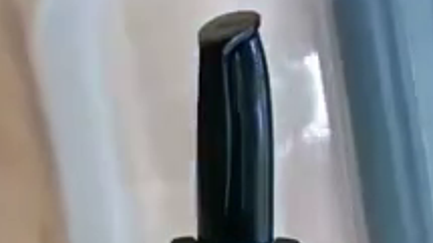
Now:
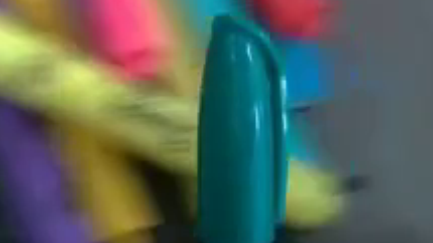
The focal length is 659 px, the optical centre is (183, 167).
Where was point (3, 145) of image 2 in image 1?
out of view
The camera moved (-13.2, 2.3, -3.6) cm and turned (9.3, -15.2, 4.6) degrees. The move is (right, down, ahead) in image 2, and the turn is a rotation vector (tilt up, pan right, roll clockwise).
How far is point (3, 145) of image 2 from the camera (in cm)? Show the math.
Match in image 1: out of view, so can't triangulate
Depth by eye: about 20.6 cm
